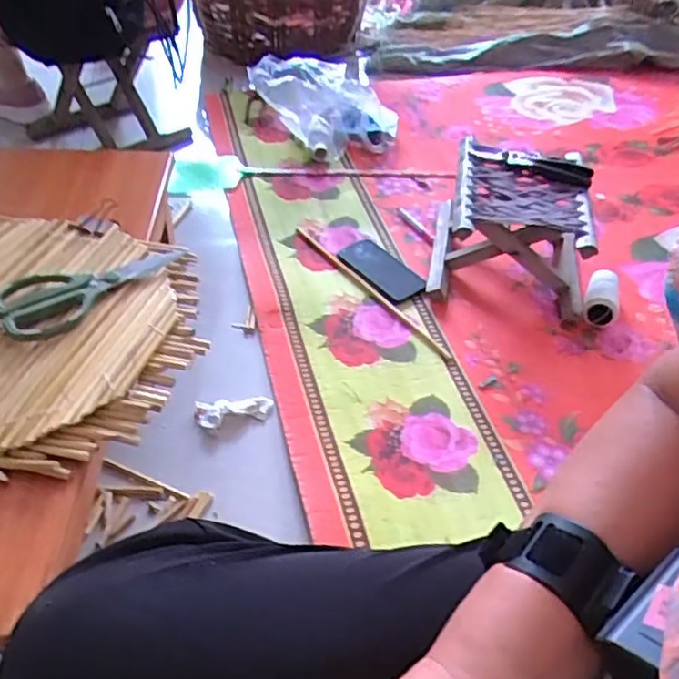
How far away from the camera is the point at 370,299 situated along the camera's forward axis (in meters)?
1.044

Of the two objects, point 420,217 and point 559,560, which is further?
point 420,217

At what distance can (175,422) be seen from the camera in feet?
2.861

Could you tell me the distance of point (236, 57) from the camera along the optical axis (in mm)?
1584

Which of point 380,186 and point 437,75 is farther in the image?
point 437,75

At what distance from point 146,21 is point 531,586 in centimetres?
112.1

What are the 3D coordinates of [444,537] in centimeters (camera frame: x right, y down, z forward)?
(12.4, 23.4, 75.7)

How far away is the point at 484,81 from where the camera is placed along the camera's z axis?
153.5 cm

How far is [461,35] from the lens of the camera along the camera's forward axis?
5.240ft

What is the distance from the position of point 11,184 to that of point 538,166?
782 millimetres

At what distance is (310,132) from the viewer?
1.268 metres

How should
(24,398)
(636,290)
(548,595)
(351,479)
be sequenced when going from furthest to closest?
(636,290), (351,479), (24,398), (548,595)

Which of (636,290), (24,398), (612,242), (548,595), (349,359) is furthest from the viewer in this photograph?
(612,242)

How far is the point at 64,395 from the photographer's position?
591mm

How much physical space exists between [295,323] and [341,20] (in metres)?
0.883

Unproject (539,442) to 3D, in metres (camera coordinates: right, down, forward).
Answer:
(0.274, 0.141, 0.877)

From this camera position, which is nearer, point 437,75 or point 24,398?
point 24,398

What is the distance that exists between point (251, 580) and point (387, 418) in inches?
22.75

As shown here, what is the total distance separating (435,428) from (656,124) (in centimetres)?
100.4

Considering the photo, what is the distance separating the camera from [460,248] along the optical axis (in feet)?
3.551

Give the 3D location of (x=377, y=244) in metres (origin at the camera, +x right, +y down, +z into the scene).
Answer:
(0.067, -0.169, 1.135)

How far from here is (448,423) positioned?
0.891 metres

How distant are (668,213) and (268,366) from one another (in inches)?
34.34
